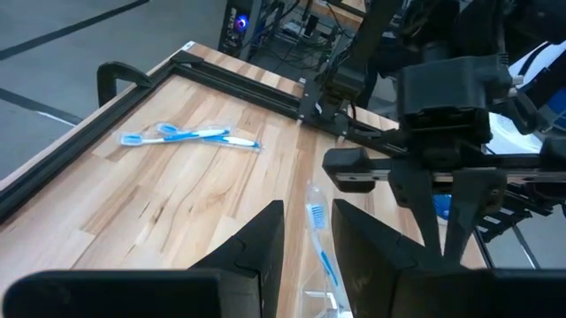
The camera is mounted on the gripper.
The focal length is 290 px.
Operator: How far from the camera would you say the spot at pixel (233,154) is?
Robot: approx. 0.530 m
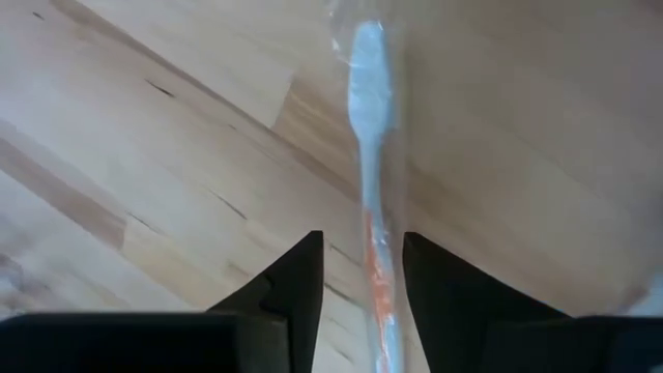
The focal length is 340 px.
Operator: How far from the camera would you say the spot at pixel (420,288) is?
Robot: approx. 0.087 m
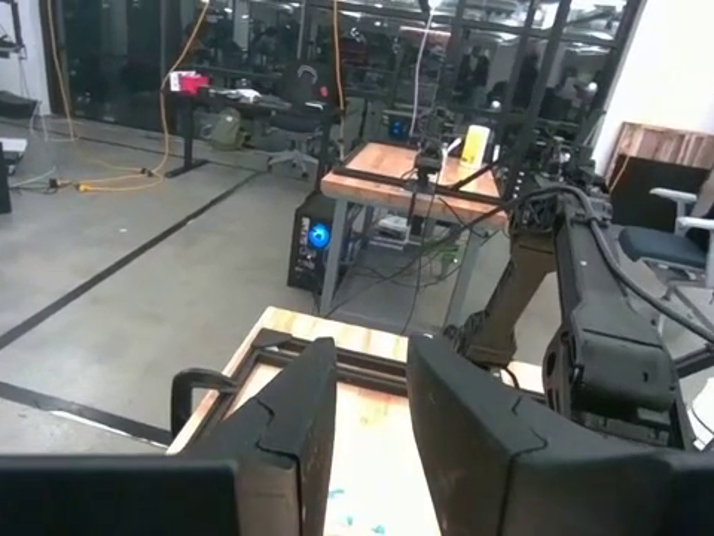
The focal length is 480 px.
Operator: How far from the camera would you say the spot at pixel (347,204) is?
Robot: approx. 2.108 m
